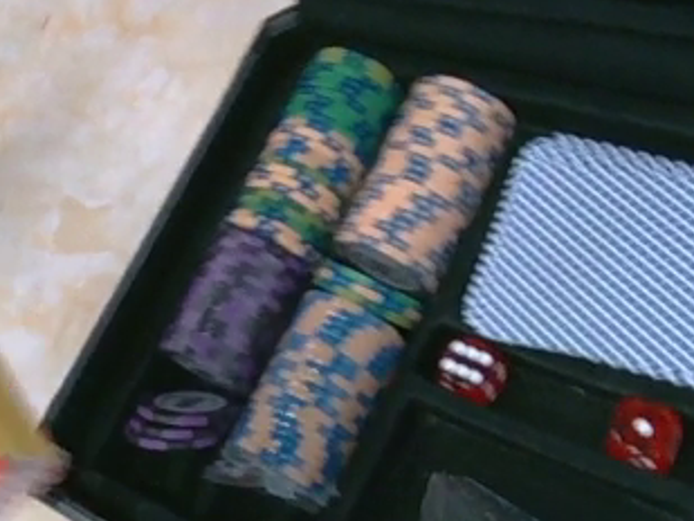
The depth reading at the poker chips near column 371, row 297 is 0.329 m.
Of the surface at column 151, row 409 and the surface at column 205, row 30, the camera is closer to the surface at column 151, row 409.
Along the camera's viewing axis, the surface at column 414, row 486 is 0.333 m out.
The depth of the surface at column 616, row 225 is 0.331 m.
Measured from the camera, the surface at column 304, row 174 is 0.359 m away.
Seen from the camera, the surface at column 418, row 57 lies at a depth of 0.365 m.
